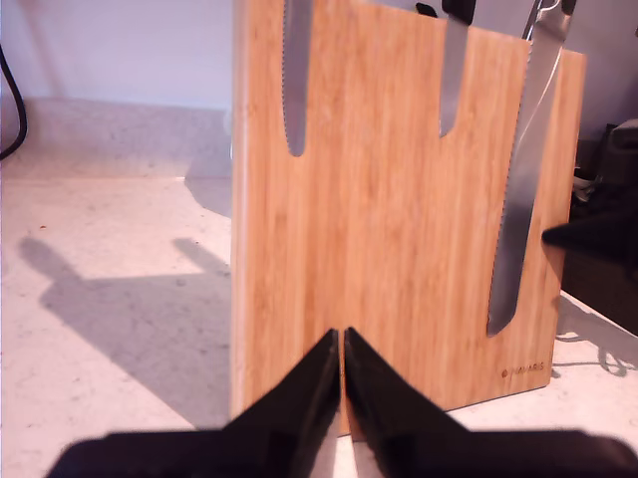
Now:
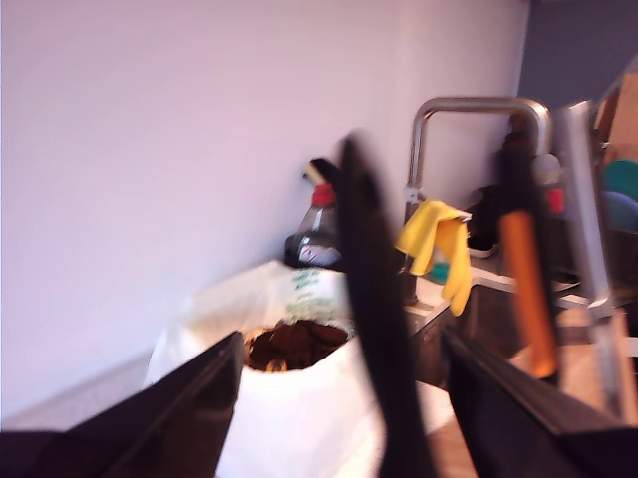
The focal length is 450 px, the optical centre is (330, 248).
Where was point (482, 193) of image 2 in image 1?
[608, 129]
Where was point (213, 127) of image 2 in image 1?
out of view
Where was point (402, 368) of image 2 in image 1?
moved
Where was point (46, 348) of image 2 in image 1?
[173, 67]
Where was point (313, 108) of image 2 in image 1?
out of view
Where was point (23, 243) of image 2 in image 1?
out of view
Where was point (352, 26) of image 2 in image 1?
out of view
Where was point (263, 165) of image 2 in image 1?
out of view
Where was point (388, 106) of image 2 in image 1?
out of view
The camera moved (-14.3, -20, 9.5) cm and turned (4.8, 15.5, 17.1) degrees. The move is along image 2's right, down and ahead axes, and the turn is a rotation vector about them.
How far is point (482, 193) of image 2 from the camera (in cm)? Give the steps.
Same point in image 1: (608, 129)
Lens distortion: small
With the camera's turn undone = (608, 129) rotated by (-4.8, -15.5, -17.1) degrees = (424, 129)
Parallax in y = 129 - 193 = -64 px
Pixels from centre = 129 - 248 = -119 px
Depth = (focal length * move down - pixels from centre * move ahead) / parallax = (450 * (-20) - (-119) * 9.5) / (-64) = (-9000 - (-1130.5)) / (-64) = -7869.5 / (-64) = 123.0 cm
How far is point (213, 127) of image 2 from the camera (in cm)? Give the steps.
Same point in image 1: out of view, so can't triangulate
Depth by eye ~ 55.2 cm
